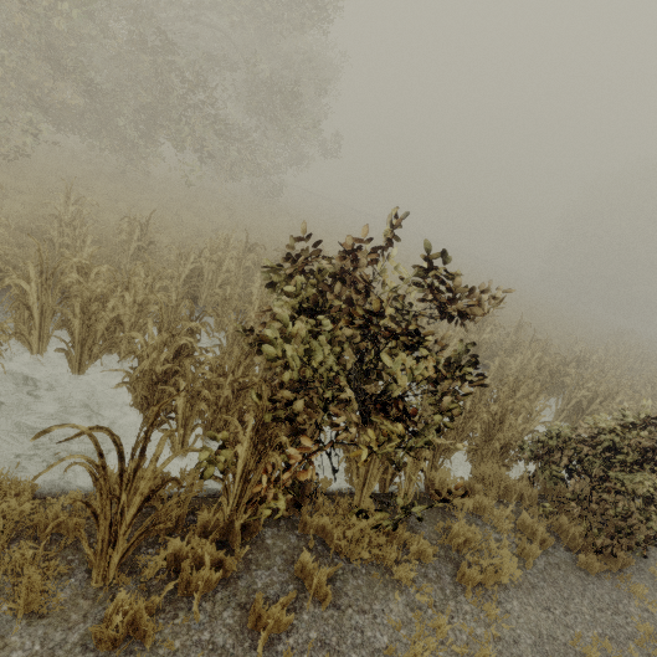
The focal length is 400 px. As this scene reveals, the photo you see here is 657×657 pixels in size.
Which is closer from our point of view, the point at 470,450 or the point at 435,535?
the point at 435,535

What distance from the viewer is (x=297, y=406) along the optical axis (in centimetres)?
400

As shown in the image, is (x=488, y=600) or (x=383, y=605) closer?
(x=383, y=605)

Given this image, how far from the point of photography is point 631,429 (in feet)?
20.0

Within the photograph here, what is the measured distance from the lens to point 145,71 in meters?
15.2

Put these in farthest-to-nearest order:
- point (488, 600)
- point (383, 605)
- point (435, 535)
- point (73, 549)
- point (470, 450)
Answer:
point (470, 450)
point (435, 535)
point (488, 600)
point (383, 605)
point (73, 549)

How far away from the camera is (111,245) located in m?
10.8

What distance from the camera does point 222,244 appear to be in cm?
1089

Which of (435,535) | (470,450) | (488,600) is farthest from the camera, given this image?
(470,450)

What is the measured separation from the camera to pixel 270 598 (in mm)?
3926

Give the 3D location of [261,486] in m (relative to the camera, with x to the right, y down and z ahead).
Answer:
(-0.61, 1.48, 3.69)

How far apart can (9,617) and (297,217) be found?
25.3m

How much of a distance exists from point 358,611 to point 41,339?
5964 millimetres

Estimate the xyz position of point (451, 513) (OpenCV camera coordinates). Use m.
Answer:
(1.95, 2.92, 6.02)

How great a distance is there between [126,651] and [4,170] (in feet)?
52.0

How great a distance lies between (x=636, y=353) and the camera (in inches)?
825

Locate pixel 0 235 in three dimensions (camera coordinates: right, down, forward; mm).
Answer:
(-6713, -1891, 8761)
